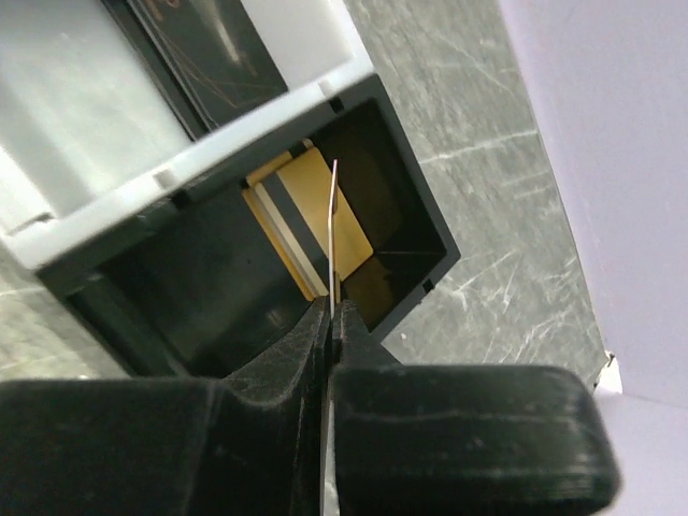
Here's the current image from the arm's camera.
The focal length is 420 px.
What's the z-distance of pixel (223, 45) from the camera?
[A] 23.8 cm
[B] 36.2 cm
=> [A]
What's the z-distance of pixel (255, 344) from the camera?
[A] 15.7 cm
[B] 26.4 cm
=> [B]
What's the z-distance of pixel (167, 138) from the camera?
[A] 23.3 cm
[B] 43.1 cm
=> [A]
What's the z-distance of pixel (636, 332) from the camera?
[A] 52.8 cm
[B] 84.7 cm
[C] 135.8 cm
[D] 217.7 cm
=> [A]
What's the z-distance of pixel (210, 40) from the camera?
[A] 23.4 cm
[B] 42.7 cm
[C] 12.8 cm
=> [A]
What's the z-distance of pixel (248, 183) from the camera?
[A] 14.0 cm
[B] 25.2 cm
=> [B]
